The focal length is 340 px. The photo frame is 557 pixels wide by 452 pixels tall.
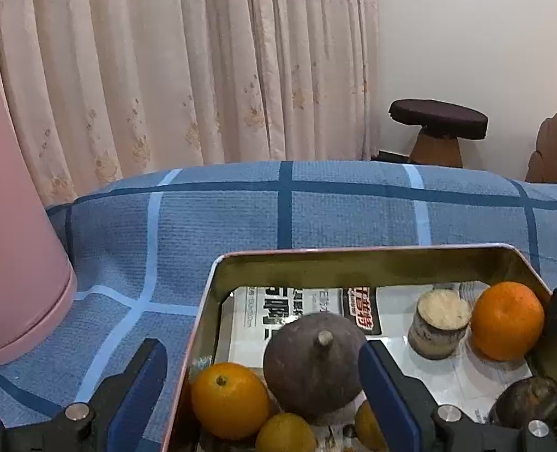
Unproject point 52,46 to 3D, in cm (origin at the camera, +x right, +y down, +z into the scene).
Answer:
(-57.2, -48.6, 63.2)

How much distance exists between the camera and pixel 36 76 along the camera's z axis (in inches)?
23.69

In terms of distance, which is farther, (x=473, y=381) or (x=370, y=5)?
(x=370, y=5)

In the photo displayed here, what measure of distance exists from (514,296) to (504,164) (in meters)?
2.461

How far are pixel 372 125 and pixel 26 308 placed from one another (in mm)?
2426

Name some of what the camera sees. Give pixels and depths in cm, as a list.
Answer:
- dark fruit (528, 405): 10.8 cm
- round purple fruit (315, 375): 12.8 cm
- pink-rimmed tin tray (355, 254): 19.6 cm
- orange (230, 401): 12.2 cm

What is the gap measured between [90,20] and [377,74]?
2.009m

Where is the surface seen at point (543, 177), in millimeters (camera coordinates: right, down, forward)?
(1463, -306, 1416)

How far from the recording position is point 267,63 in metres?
1.245

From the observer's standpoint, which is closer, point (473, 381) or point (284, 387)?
point (284, 387)

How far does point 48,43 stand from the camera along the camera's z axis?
61.9 centimetres

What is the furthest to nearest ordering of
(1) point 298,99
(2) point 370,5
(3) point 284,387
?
(2) point 370,5 → (1) point 298,99 → (3) point 284,387

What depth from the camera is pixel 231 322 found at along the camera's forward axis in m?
0.200

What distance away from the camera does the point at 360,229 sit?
0.240 m

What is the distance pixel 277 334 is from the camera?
0.487ft

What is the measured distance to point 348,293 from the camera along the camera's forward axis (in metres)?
0.212

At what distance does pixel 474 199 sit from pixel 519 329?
12.3cm

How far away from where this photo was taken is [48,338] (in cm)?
19.3
